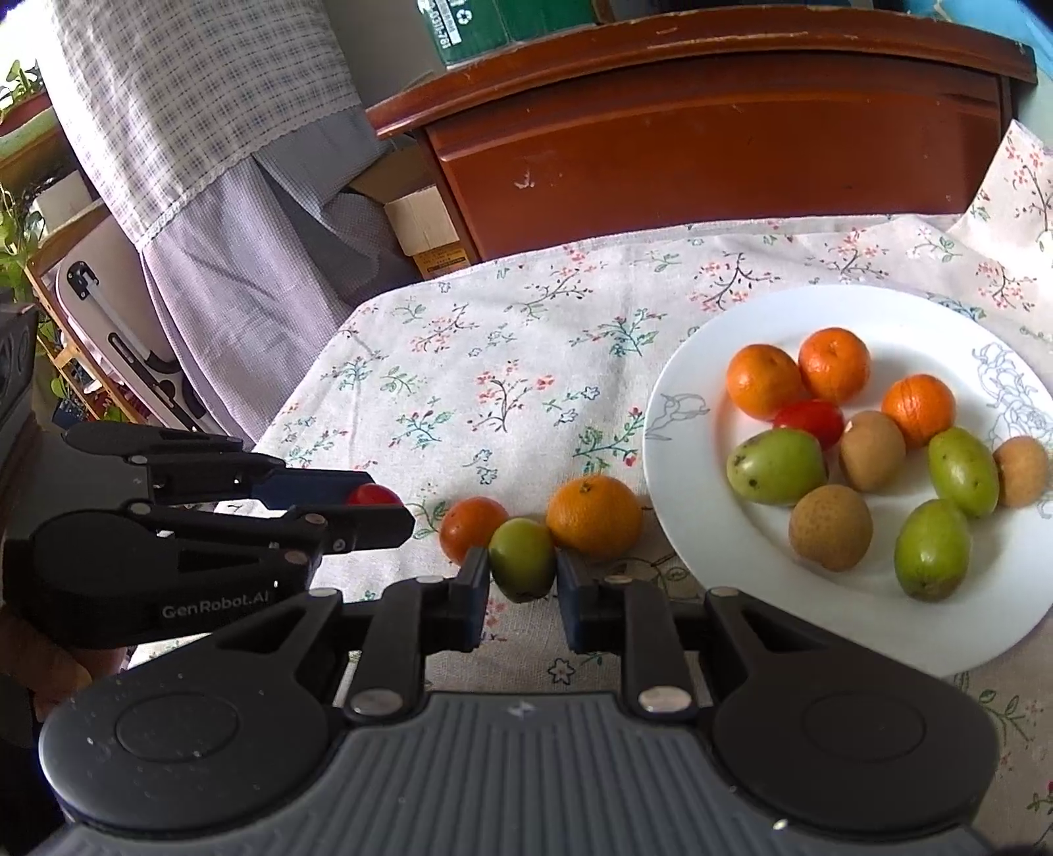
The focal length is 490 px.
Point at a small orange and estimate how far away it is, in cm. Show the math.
Pixel: (471, 527)
Edges: (443, 552), (495, 500)
Span in the image = √((495 − 443)² + (552 − 500)²) = 74 px
True span ≈ 2.9 cm
Distance from the camera = focal length × true span ÷ span in the image = 490 × 2.9 ÷ 74 = 19.2 cm
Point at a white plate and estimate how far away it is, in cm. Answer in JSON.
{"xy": [685, 422], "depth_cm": 19.7}
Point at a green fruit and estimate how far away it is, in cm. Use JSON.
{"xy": [522, 558], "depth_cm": 14.0}
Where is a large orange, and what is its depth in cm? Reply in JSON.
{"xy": [594, 514], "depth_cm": 16.5}
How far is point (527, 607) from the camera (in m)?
0.179
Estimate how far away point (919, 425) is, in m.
0.138
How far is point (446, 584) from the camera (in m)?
0.105
